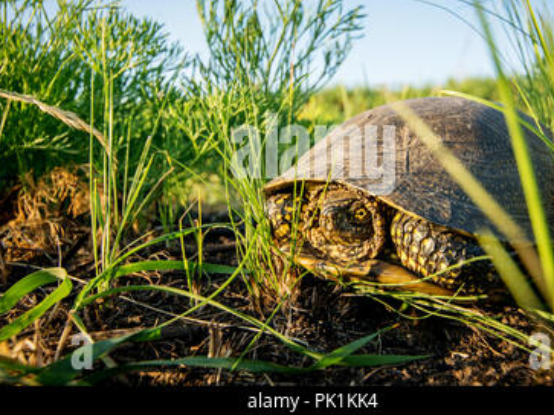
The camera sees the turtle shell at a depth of 8.8 inches.
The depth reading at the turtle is 8.3 inches.
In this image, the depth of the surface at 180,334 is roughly 7.0 inches.
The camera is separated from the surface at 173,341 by 7.0 inches.
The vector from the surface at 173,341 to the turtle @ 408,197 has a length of 4.5 inches.
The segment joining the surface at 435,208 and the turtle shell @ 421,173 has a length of 0.9 inches.
